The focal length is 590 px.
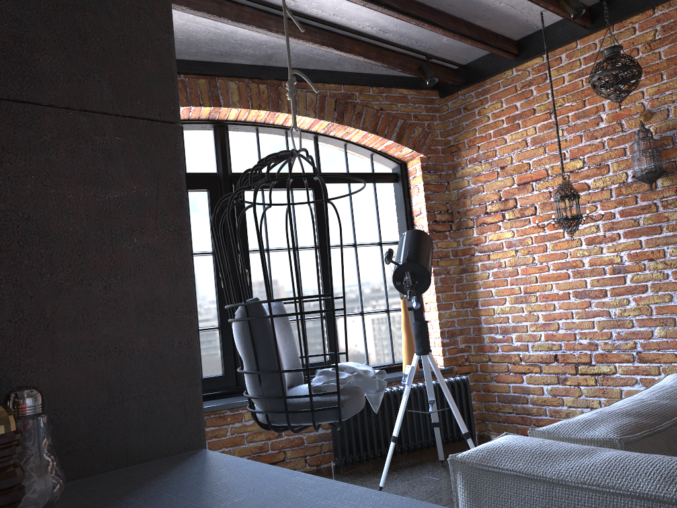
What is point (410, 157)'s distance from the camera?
4526 mm

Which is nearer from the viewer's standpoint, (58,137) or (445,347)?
(58,137)

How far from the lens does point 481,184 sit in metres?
4.31

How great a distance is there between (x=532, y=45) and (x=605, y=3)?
0.68m

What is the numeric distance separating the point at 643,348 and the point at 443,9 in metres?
2.33

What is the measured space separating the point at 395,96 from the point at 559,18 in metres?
1.24

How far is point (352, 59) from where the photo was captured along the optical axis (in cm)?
406

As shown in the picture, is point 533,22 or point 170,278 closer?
point 170,278

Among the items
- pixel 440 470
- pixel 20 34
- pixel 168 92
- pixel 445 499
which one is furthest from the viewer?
pixel 440 470

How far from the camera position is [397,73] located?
437cm

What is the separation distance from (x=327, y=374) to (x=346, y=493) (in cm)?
192

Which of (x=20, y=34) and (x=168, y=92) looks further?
(x=168, y=92)

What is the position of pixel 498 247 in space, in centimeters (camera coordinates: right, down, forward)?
(115, -7, 421)

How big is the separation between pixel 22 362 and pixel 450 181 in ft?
13.3

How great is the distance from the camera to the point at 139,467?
0.80m

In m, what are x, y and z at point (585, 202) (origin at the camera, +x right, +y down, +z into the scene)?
(1.57, -0.35, 3.72)

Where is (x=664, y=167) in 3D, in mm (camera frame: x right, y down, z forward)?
(1871, -520, 3362)

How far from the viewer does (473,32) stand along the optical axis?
3.68 meters

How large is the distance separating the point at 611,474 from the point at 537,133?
3172 millimetres

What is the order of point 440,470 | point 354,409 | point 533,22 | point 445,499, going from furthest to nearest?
point 533,22 > point 440,470 > point 445,499 > point 354,409

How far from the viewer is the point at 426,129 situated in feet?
14.8

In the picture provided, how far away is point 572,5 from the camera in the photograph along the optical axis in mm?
3247

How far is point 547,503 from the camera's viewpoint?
1216 mm
